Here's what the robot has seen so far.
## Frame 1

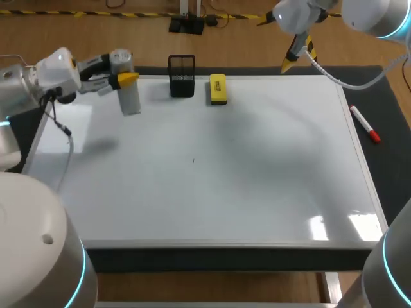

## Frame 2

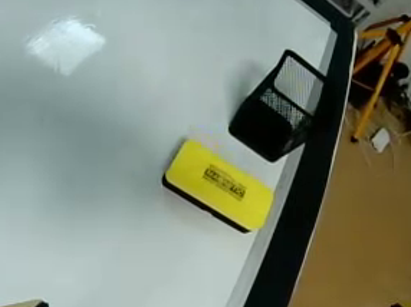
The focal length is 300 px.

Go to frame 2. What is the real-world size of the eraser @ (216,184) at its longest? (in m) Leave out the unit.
0.111

